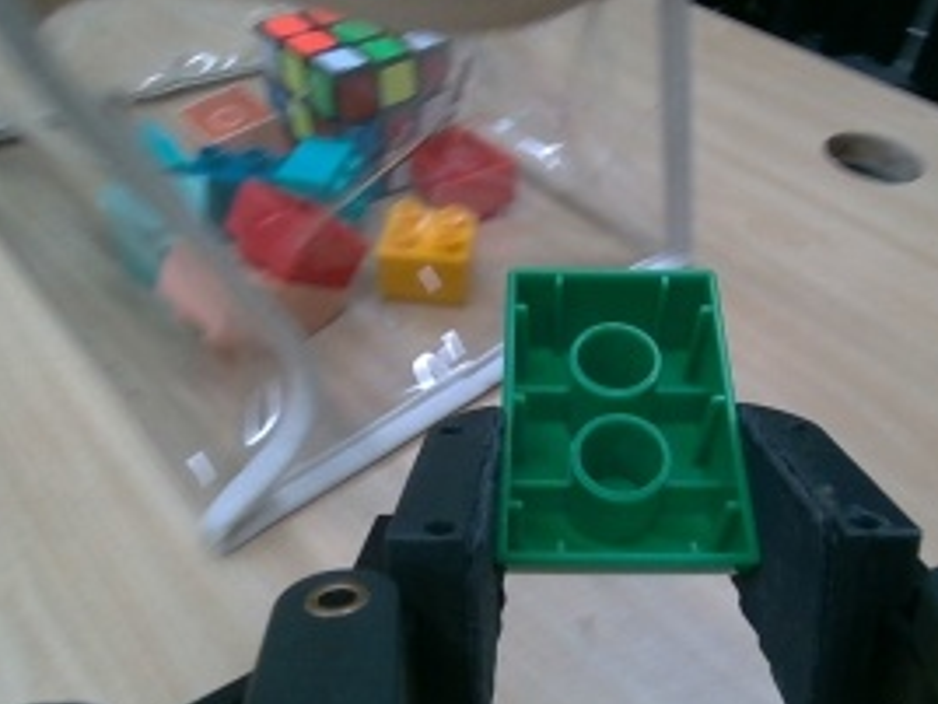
Q1. Does a 13mm opening suffice to grasp the yellow brick at (425, 246) across its width?
A1. no

